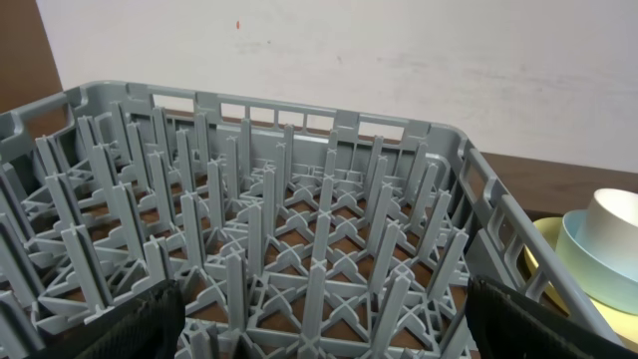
How far must the jaws travel forward to reach the level of the light blue bowl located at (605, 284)? No need to be exact. -> Approximately 156 mm
Side of the light blue bowl with respect to the end effector: left or right? -> Right
